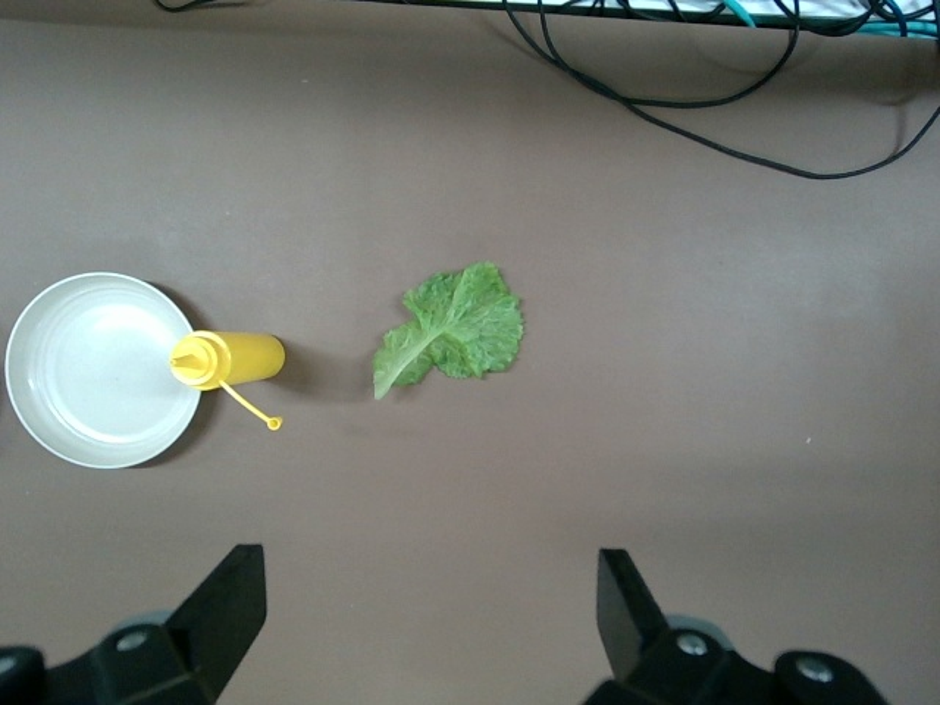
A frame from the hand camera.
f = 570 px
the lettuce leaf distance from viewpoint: 572 mm
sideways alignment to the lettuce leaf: Right: 6 mm
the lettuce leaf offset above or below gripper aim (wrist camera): Up: 38 mm
